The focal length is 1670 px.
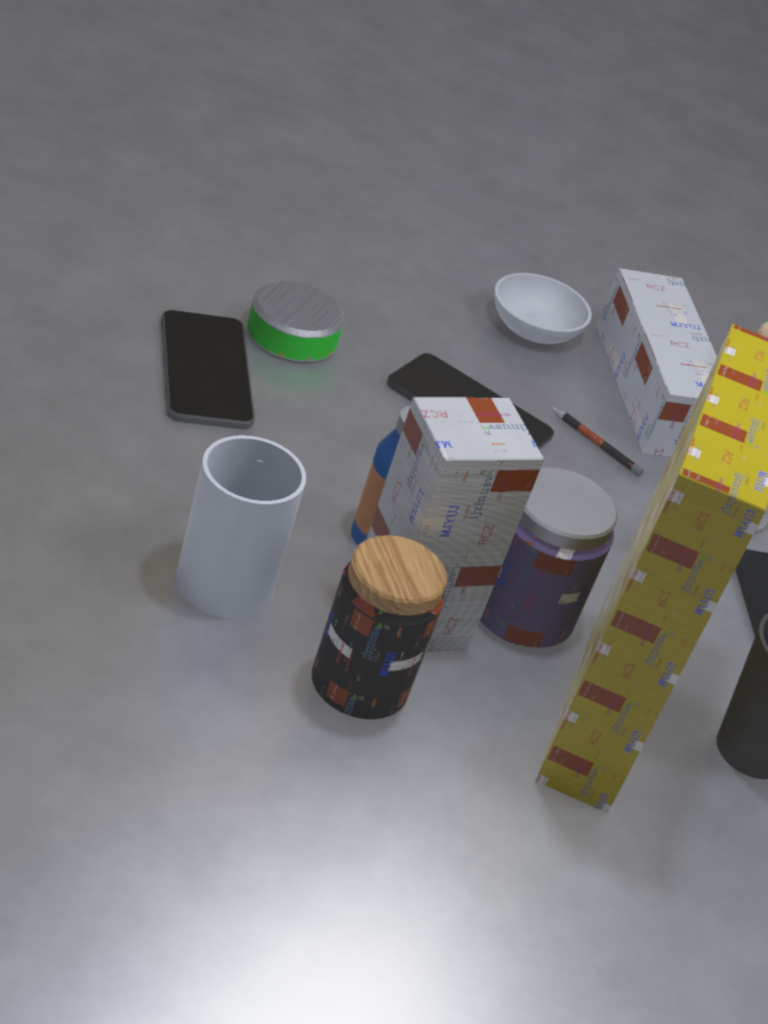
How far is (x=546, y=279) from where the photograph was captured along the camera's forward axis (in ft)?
5.456

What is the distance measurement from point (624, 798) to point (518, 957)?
174mm

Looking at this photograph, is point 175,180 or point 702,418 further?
point 175,180

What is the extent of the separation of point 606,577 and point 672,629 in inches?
12.17

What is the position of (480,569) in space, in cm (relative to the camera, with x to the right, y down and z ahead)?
(7.0, 4.2, 121.3)

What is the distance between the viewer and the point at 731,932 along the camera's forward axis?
1127mm

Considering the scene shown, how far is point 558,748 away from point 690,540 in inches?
8.18

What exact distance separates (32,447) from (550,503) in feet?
1.355

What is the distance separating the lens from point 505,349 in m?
1.606

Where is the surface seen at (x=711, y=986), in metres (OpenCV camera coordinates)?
(0.213, 0.309, 1.088)

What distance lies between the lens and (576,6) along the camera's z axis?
2.316 meters

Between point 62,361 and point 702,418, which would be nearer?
point 702,418

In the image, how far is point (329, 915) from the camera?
1.055 m

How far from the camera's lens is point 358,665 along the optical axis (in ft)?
3.777

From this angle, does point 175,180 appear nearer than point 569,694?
No

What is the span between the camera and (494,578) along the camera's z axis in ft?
4.017

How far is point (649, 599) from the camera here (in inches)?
41.96
